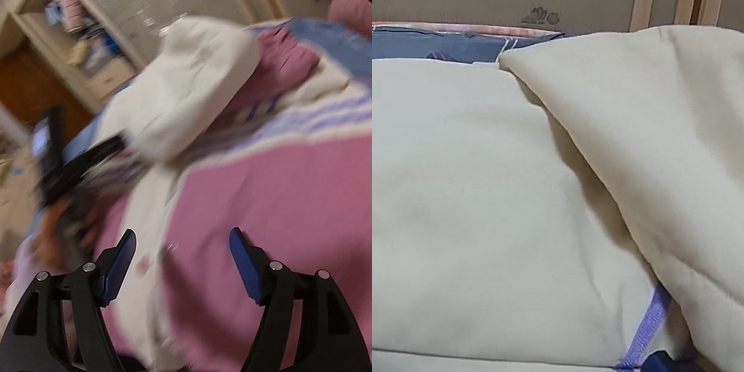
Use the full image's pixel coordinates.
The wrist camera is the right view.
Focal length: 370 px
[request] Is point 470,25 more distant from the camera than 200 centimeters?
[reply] no
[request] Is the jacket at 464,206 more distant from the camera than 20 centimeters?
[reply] no
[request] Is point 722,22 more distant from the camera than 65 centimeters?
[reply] yes
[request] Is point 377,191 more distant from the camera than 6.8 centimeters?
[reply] yes
